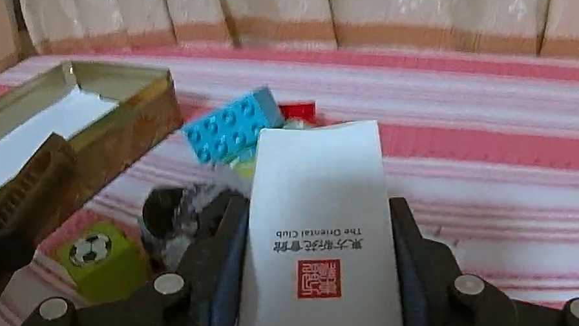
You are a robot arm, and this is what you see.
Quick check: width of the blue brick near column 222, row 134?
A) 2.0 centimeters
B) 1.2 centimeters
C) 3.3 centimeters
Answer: C)
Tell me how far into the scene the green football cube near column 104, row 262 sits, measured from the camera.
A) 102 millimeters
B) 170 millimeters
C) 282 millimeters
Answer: B)
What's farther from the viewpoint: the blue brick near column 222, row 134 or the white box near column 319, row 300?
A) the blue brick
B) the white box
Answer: A)
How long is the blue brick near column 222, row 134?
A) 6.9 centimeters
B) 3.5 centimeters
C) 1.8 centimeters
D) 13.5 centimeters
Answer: A)
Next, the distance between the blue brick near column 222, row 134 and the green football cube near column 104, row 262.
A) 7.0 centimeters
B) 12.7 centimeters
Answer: B)
